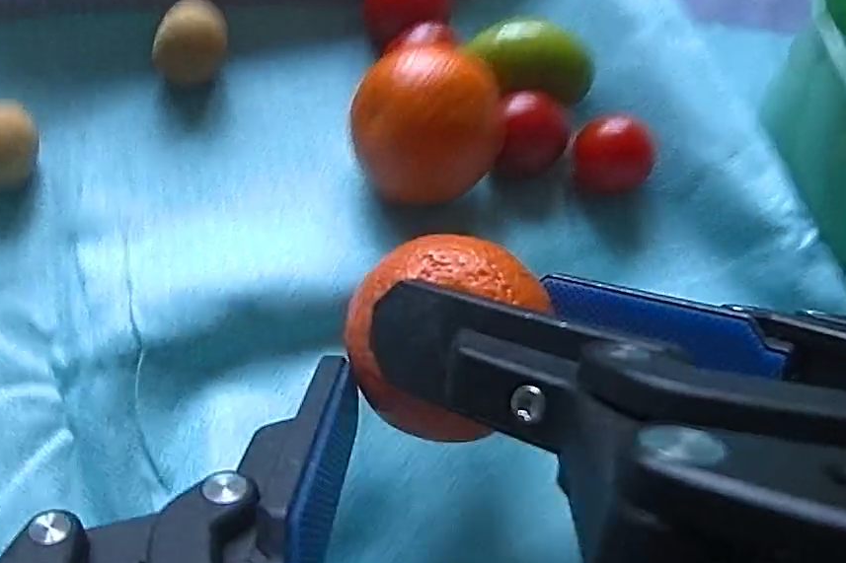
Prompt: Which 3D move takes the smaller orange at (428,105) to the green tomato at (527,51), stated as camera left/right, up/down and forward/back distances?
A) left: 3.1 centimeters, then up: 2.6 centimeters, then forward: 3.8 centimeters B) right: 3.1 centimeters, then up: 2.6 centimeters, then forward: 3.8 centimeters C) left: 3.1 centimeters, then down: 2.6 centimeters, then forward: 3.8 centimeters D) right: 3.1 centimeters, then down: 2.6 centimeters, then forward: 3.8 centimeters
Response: B

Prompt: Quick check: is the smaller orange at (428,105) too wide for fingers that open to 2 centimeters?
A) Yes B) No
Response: A

